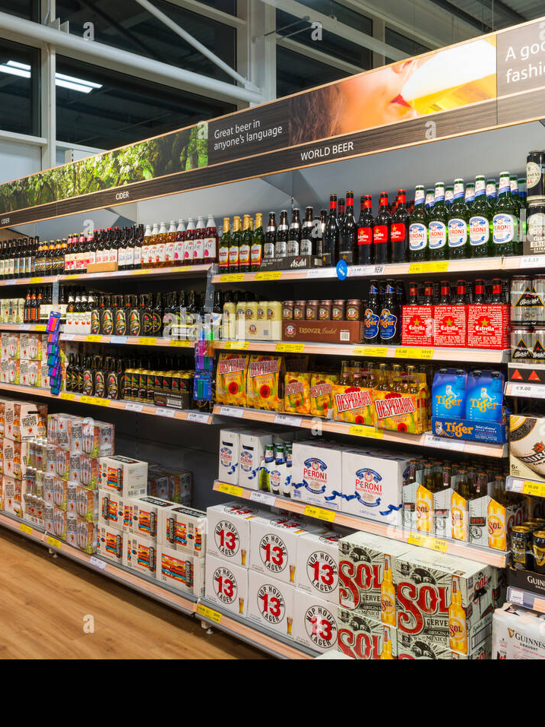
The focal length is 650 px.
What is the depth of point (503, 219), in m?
2.410
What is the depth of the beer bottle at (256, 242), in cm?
331.4
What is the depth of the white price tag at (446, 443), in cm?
259.2
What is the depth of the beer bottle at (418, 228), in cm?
264.6
